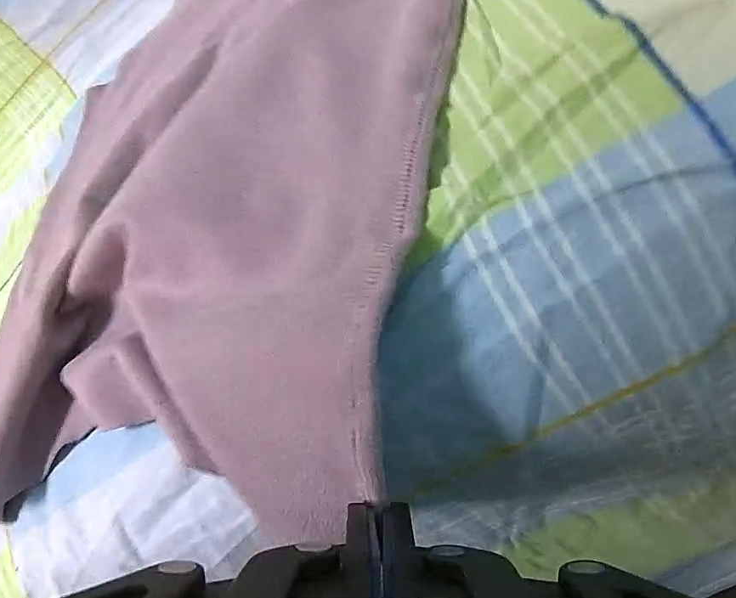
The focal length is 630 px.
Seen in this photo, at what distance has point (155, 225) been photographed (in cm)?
23.4

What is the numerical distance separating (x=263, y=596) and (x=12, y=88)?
626 millimetres

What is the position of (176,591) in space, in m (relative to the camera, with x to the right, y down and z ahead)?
(-0.025, 0.037, 0.073)

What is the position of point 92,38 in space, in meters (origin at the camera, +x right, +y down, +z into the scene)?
(-0.253, -0.248, 0.518)

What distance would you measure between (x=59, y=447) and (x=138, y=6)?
408 millimetres

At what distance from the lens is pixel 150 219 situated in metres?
0.235

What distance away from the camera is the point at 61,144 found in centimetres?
48.8

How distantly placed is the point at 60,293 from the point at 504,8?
8.62 inches

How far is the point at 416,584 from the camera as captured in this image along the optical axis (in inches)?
3.44

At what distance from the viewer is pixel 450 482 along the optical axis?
0.169 m

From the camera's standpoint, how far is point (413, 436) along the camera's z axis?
6.64 inches

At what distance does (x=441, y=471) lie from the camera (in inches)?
6.64

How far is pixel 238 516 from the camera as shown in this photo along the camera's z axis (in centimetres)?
18.9

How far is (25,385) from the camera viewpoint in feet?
0.862

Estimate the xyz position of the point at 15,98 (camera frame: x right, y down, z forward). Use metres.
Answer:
(-0.346, -0.209, 0.543)
